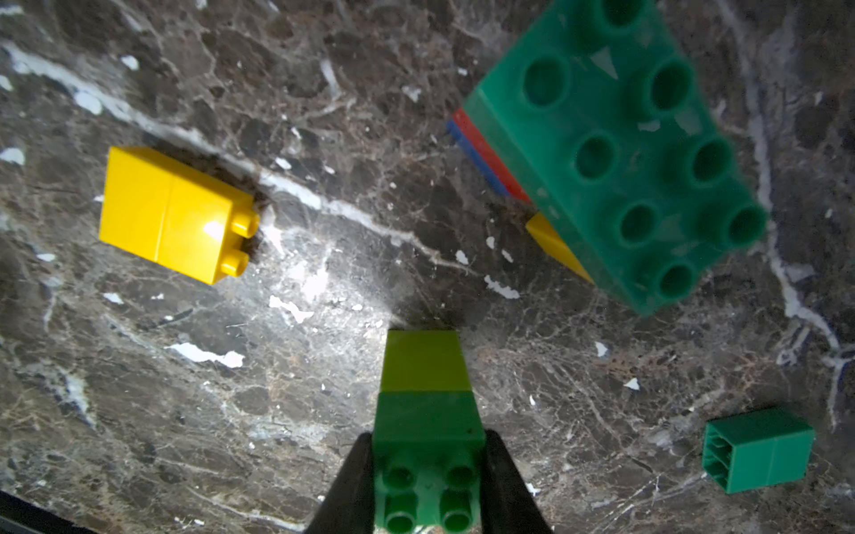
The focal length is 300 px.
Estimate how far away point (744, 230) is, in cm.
6.3
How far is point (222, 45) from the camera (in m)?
0.100
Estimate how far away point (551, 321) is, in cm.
13.7
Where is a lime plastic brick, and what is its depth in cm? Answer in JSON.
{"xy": [423, 363], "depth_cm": 11.3}
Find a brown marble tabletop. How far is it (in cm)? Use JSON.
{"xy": [185, 416], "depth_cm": 14.6}
